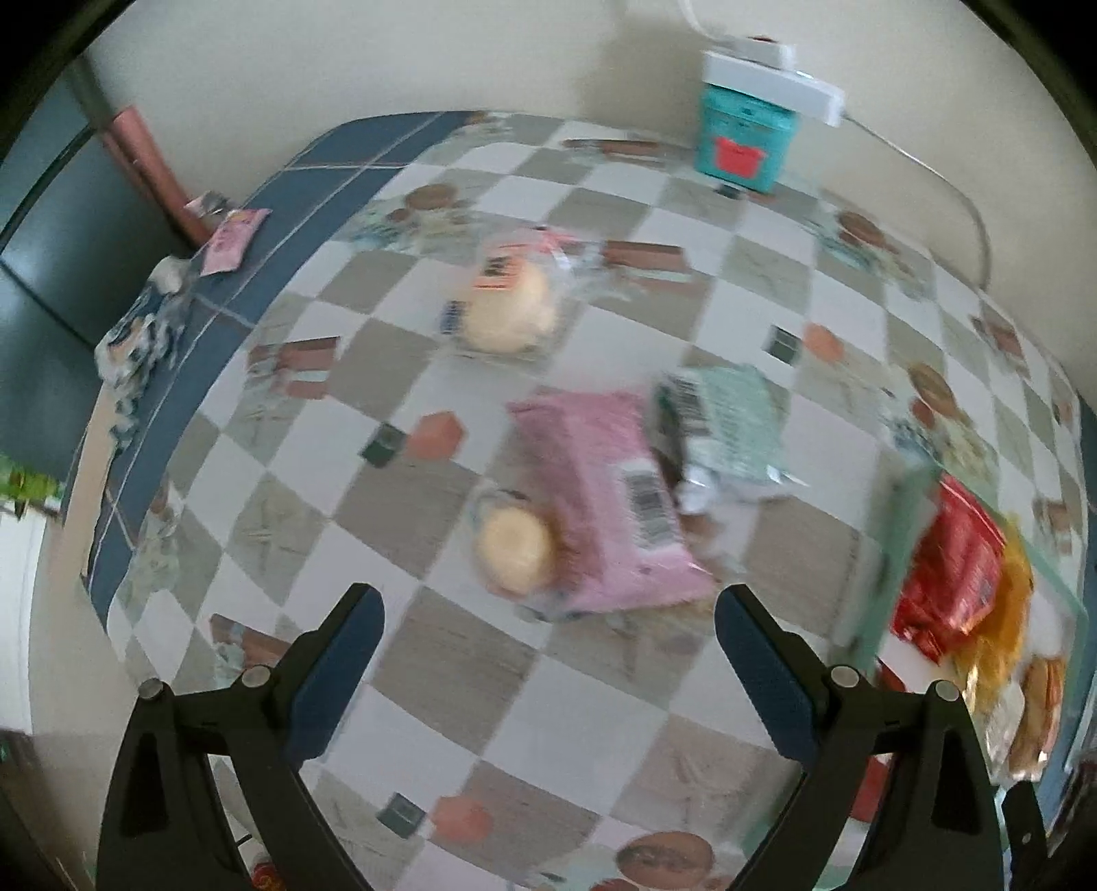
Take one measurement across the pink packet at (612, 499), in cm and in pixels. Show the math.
Physical size: about 9.9 cm
Edge pixels: (580, 393), (644, 605)
Apparent size = sqrt((644 - 580)^2 + (605 - 393)^2) = 221 px
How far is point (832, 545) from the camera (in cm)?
18.2
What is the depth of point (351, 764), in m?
0.16
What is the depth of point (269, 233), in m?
0.33
